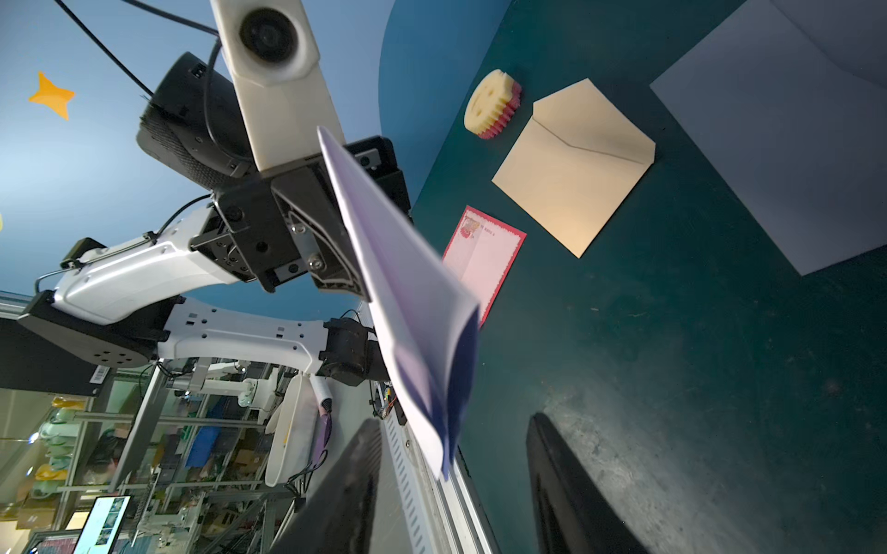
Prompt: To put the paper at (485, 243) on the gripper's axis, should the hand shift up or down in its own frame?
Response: down

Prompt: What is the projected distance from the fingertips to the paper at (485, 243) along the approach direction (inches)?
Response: 14.6 in

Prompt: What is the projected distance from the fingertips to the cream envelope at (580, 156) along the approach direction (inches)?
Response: 12.7 in

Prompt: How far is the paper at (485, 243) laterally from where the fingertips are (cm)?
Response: right 5.9 cm

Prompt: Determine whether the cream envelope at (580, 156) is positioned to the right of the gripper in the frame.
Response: yep

